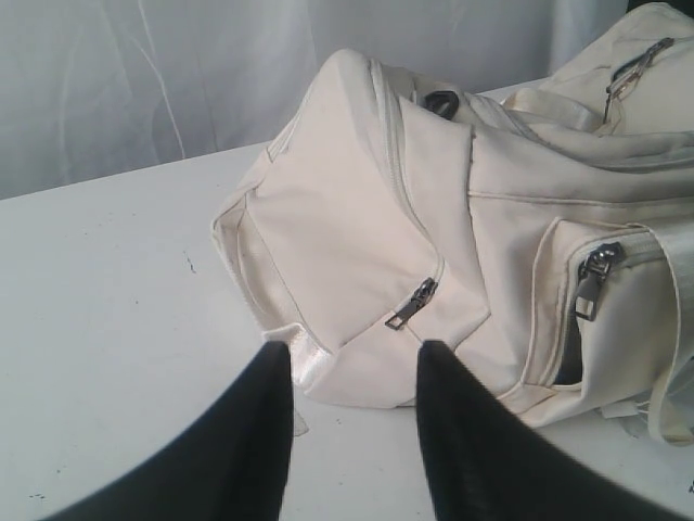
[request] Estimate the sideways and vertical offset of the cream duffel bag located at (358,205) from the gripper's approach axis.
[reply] Right 0.7 centimetres, down 2.8 centimetres
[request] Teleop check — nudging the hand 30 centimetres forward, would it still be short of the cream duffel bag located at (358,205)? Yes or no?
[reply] No
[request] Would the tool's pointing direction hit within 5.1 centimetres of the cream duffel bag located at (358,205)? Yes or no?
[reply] Yes
